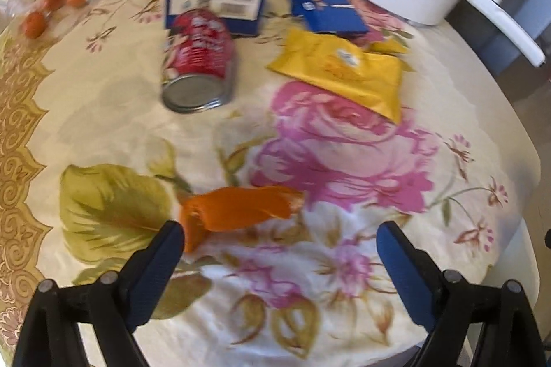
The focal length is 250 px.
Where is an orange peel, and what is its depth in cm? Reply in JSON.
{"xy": [241, 211], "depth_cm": 13.6}
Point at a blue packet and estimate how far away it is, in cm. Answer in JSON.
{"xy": [326, 10], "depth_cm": 23.2}
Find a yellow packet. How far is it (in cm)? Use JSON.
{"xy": [341, 72], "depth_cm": 21.4}
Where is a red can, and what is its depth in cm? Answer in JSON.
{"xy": [198, 60], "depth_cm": 15.4}
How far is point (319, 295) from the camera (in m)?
0.154
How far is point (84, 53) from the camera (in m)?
0.196
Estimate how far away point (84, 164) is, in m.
0.158
